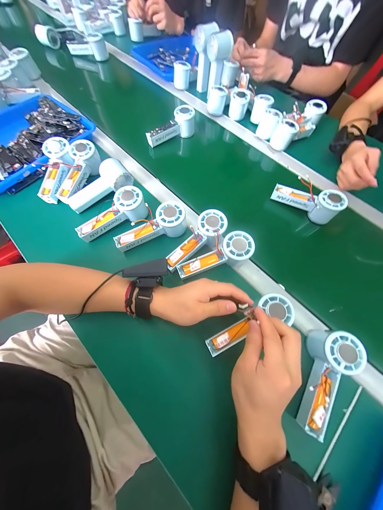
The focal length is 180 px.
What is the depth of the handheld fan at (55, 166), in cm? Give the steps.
Edge pixels: (60, 137), (54, 204)
Real size ≈ 15.5 cm
Size in the image = √((60 - 54)² + (204 - 137)²) = 67 px
Distance = focal length × real size / size in the image = 180 × 15.5 / 67 = 41.6 cm
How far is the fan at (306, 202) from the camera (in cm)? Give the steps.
Edge pixels: (270, 197), (347, 206)
Real size ≈ 18.5 cm
Size in the image = √((347 - 270)² + (206 - 197)²) = 78 px
Distance = focal length × real size / size in the image = 180 × 18.5 / 78 = 42.7 cm
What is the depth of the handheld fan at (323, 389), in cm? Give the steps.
Edge pixels: (336, 330), (321, 442)
Real size ≈ 17.5 cm
Size in the image = √((336 - 321)² + (442 - 330)²) = 113 px
Distance = focal length × real size / size in the image = 180 × 17.5 / 113 = 27.9 cm
